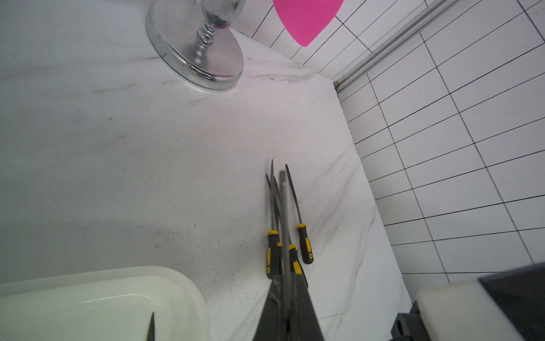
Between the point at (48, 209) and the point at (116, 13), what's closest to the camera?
the point at (48, 209)
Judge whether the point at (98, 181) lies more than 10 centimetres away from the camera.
yes
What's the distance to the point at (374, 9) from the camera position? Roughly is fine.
48 centimetres
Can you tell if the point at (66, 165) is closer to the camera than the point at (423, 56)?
yes
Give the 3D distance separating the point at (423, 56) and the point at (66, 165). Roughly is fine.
75 centimetres
